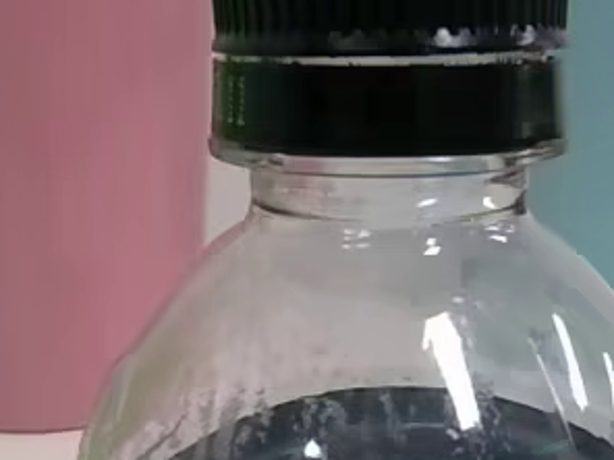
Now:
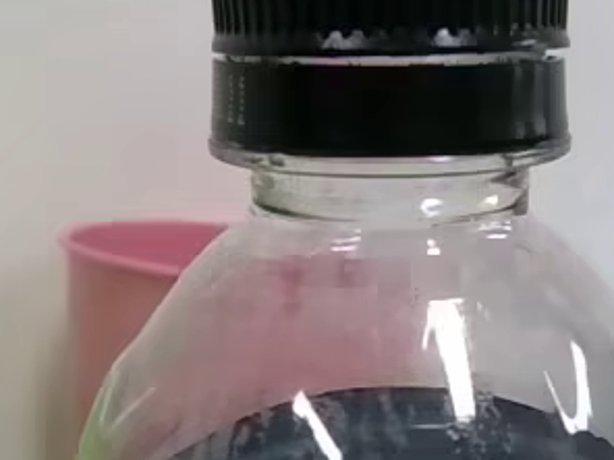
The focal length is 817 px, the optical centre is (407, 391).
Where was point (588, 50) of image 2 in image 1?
out of view
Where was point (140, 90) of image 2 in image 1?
out of view
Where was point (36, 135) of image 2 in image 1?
out of view
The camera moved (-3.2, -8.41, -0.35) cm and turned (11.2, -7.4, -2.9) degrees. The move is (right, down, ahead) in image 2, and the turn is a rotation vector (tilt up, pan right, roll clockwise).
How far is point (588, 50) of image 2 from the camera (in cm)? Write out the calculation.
Match in image 1: out of view, so can't triangulate
Depth by eye ≈ 51.1 cm
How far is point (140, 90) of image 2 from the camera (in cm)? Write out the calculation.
Match in image 1: out of view, so can't triangulate
Depth by eye ≈ 41.3 cm
